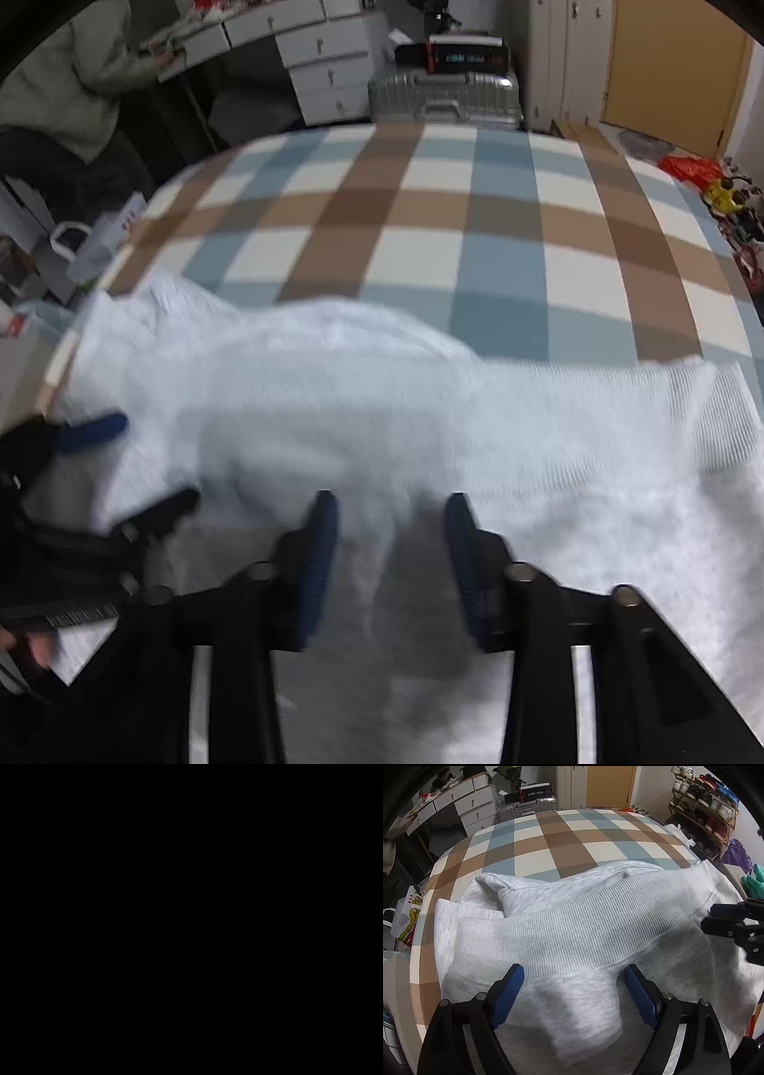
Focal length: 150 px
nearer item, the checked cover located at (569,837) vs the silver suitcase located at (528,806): checked cover
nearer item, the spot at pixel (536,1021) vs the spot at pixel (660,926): spot at pixel (536,1021)
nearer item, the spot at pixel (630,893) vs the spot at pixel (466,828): spot at pixel (630,893)
